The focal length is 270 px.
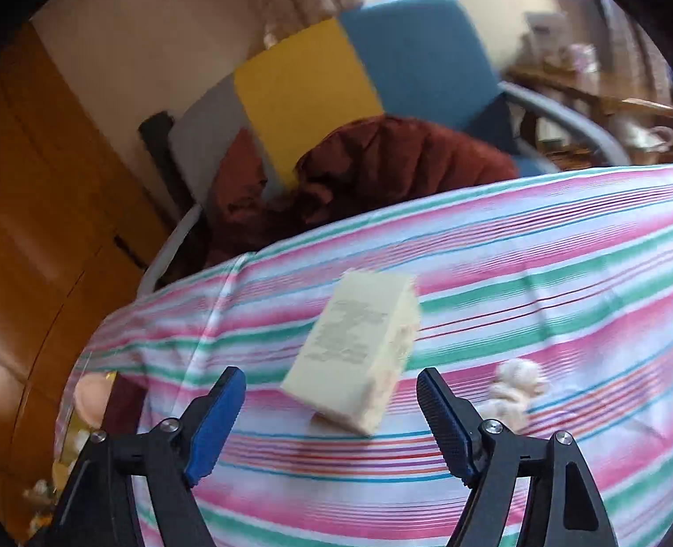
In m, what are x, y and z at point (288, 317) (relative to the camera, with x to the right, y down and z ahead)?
(-0.046, 0.042, 0.257)

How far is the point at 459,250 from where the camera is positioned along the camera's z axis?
0.226 meters

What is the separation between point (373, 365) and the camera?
136 millimetres

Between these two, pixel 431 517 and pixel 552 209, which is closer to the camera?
pixel 431 517

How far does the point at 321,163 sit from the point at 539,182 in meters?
0.338

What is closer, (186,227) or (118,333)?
(118,333)

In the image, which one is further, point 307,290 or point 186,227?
point 186,227

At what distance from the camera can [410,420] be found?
0.490ft

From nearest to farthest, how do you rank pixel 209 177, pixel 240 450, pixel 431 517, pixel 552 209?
pixel 431 517 → pixel 240 450 → pixel 552 209 → pixel 209 177

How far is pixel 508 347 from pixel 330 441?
0.137 m

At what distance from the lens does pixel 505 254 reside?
201 millimetres

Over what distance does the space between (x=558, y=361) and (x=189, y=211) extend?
1.113 metres

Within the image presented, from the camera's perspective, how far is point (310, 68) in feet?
1.994

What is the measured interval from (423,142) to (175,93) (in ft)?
3.661

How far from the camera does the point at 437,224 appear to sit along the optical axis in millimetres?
260

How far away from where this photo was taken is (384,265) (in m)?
0.252

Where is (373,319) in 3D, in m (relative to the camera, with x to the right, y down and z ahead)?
(0.021, 0.027, 0.154)

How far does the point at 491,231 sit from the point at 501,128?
63.7cm

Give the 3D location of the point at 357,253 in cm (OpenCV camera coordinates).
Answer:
(2.1, -2.1, 28.0)

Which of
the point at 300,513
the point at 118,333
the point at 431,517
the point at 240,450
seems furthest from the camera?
the point at 118,333

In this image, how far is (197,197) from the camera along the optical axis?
3.026 feet

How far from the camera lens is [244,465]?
0.533 ft

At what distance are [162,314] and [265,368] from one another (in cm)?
29.3
